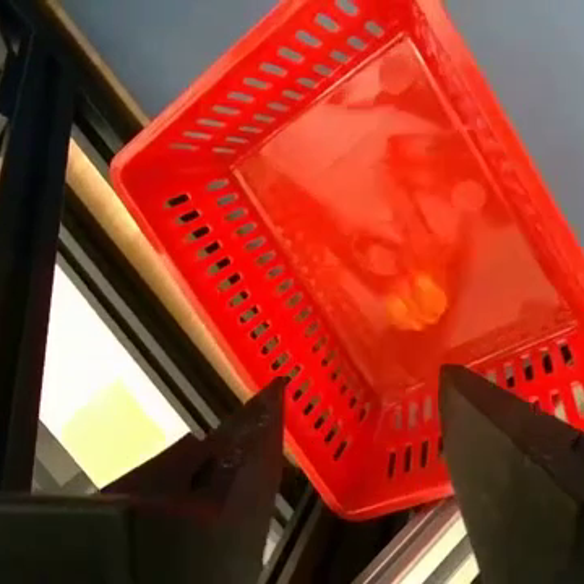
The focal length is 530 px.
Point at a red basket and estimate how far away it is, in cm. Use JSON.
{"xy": [330, 187], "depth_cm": 20.6}
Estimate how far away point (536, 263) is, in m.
0.187
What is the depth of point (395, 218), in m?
0.201
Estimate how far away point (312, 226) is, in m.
0.213
